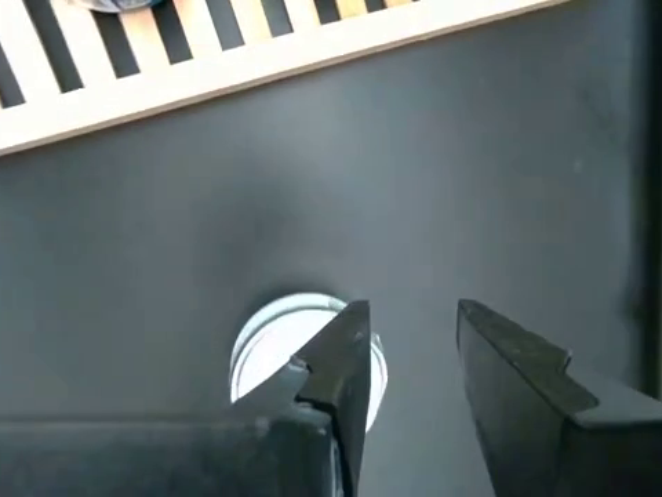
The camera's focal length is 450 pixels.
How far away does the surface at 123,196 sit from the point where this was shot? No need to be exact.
10 inches

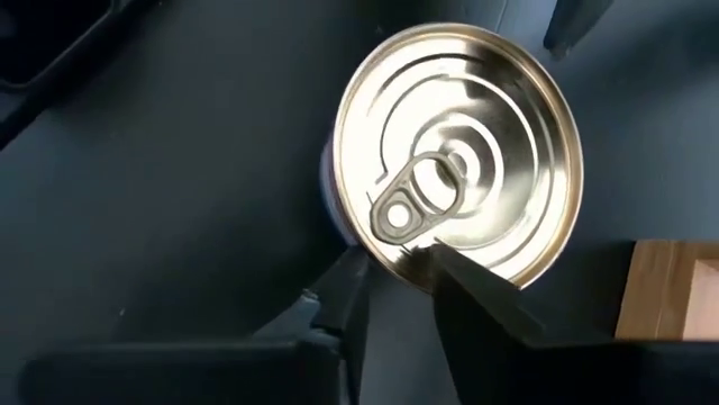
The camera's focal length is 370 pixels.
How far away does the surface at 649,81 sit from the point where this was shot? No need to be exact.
8 inches

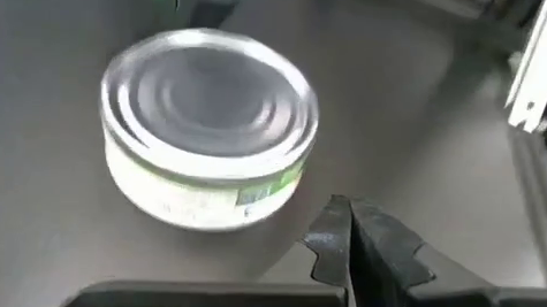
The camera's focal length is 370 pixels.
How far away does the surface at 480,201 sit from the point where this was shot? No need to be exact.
8 inches

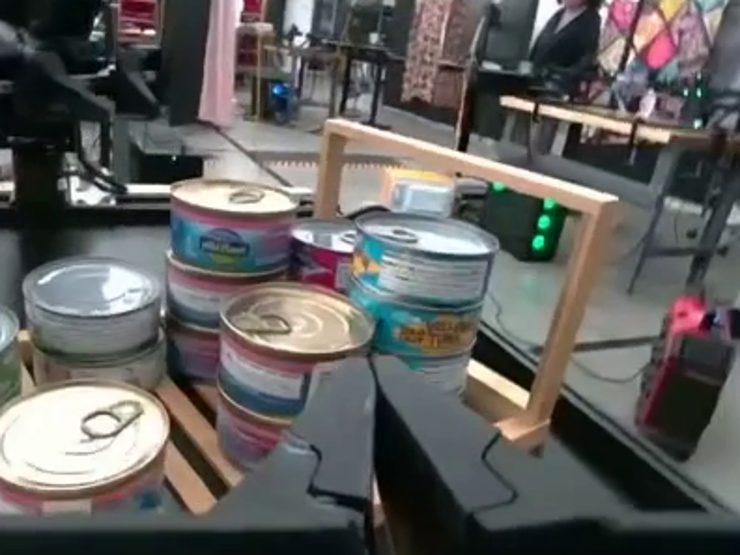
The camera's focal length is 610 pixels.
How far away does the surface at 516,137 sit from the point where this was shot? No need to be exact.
152 inches

